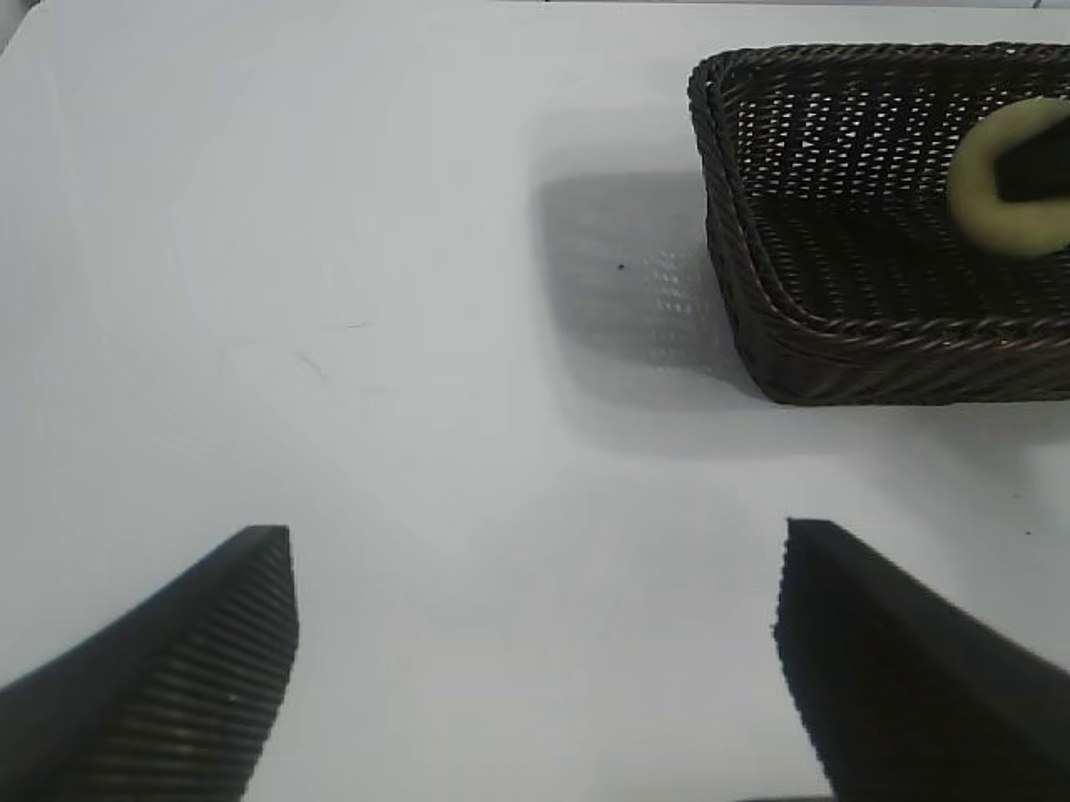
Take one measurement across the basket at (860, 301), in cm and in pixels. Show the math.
True span ≈ 18.5 cm
Edges: (879, 45), (882, 402)
Span in the image = √((882 - 879)² + (402 - 45)²) = 357 px
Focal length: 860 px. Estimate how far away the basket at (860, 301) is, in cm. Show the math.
Depth = focal length × true span / span in the image = 860 × 18.5 / 357 = 44.6 cm
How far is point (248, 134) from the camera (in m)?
0.547
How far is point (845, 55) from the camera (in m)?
0.442
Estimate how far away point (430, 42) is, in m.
0.619
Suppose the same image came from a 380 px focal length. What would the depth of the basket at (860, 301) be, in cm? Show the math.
Depth = focal length × true span / span in the image = 380 × 18.5 / 357 = 19.7 cm
